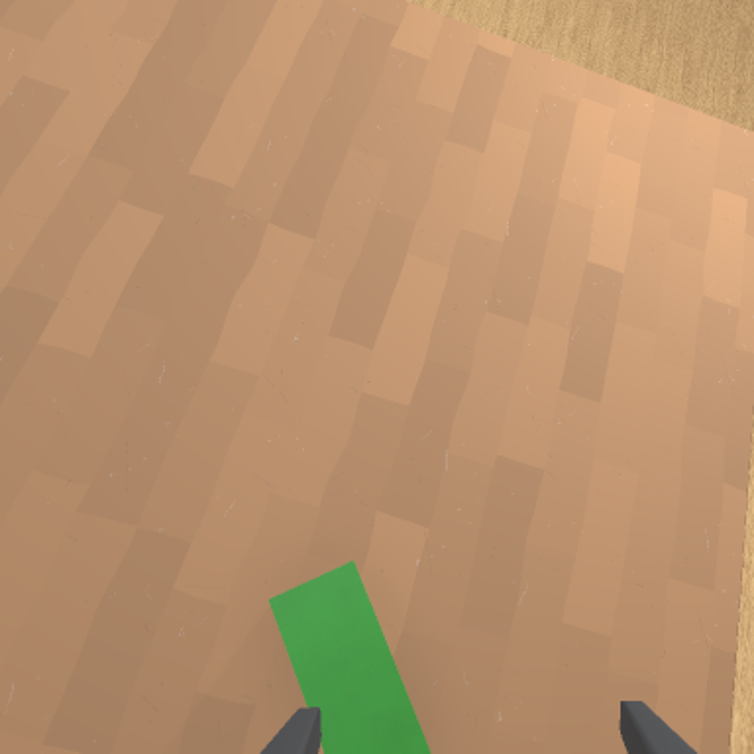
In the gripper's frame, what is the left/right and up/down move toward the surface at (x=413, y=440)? left: 2.6 cm and up: 0.1 cm
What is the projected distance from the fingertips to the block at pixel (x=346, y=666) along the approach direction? about 17.7 cm
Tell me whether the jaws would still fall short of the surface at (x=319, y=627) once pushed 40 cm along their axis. no
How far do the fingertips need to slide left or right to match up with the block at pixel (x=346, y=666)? left: 5.8 cm
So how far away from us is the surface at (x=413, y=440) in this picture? about 43.6 cm
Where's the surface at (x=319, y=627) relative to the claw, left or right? left
